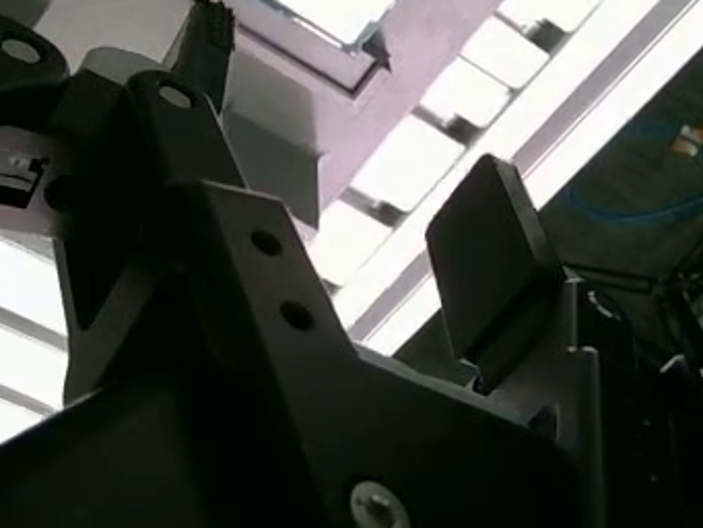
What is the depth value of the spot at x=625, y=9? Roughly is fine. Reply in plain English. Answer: Somewhere near 243 mm.
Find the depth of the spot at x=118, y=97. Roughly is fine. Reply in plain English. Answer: Close to 114 mm.
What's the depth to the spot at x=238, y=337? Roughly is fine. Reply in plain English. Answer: 80 mm, roughly.
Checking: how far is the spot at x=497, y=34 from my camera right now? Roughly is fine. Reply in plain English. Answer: Depth: 244 mm.
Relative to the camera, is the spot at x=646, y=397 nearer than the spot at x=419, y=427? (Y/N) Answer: N
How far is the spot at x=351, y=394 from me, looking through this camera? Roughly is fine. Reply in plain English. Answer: The depth is 80 mm.
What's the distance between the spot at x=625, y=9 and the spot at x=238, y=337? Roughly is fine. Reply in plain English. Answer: Roughly 205 mm in a straight line.
